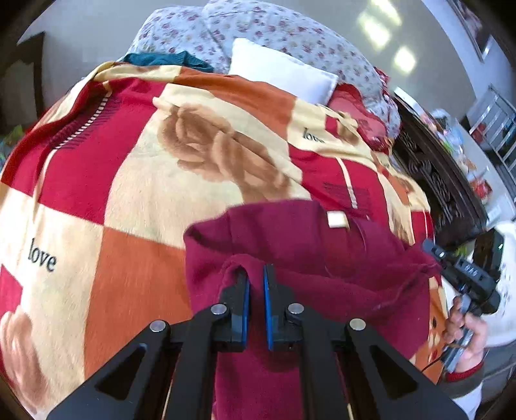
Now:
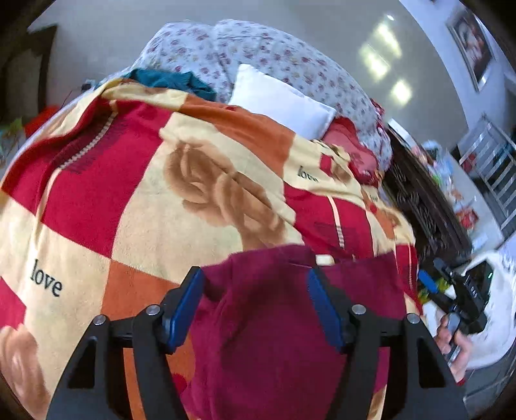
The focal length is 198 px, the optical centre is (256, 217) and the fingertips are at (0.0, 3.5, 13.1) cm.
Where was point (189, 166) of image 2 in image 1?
[185, 128]
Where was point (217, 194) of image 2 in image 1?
[215, 152]
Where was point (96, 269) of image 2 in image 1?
[90, 238]
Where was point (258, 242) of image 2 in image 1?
[260, 196]
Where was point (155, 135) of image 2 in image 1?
[150, 105]
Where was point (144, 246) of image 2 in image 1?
[137, 207]
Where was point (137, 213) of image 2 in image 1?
[129, 175]
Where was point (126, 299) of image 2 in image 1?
[120, 264]
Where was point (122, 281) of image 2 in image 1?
[115, 247]
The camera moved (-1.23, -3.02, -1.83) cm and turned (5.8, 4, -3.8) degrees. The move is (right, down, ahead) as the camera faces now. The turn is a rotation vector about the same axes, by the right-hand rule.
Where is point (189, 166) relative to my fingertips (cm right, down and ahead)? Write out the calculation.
In image 1: (185, 128)
Lens distortion: too large to triangulate
Depth by eye: about 25.4 cm
Right of the camera: about -9.2 cm
Down from the camera: about -7.0 cm
Offset = (right, down, depth) - fingertips = (-9.2, -7.0, 25.4) - (0.0, 3.5, 13.1) = (-9.2, -10.5, 12.3) cm
Would closing now pinch that exact spot? no
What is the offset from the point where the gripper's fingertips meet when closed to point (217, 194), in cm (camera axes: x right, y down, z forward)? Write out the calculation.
In image 1: (215, 152)
Lens distortion: too large to triangulate
Depth by eye: about 26.3 cm
Right of the camera = (x - centre x) * depth / focal length = (217 - 256) * 26.3 / 198 = -5.2 cm
Down from the camera = (y - centre y) * depth / focal length = (194 - 217) * 26.3 / 198 = -3.1 cm
Offset = (right, down, depth) - fingertips = (-5.2, -3.1, 26.3) - (0.0, 3.5, 13.1) = (-5.2, -6.6, 13.2) cm
Would closing now pinch that exact spot? no
